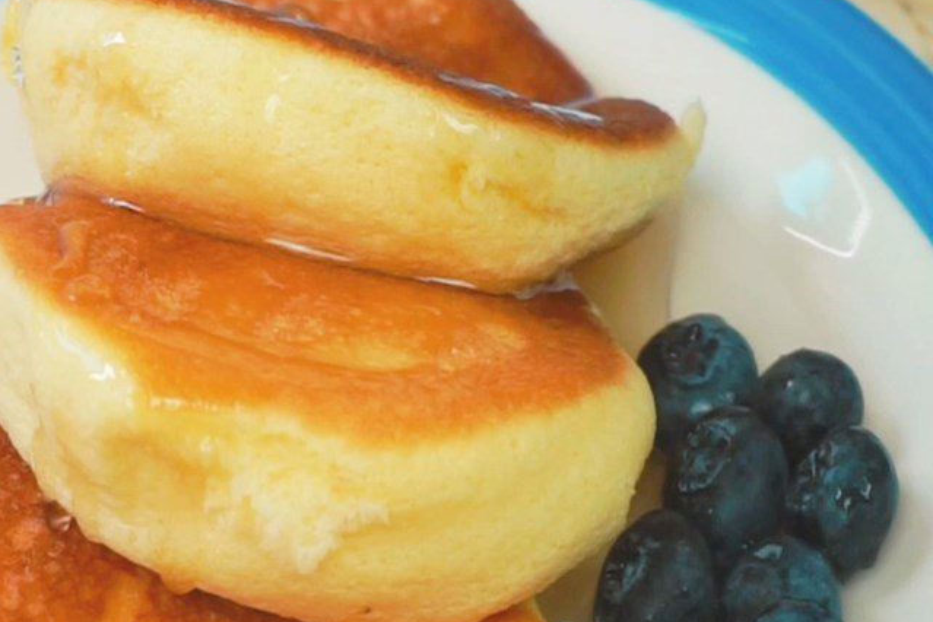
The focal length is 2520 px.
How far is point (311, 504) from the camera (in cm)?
26.3
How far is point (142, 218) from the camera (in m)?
0.285
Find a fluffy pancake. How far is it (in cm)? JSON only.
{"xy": [336, 110], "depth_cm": 27.1}
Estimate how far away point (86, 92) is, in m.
0.283
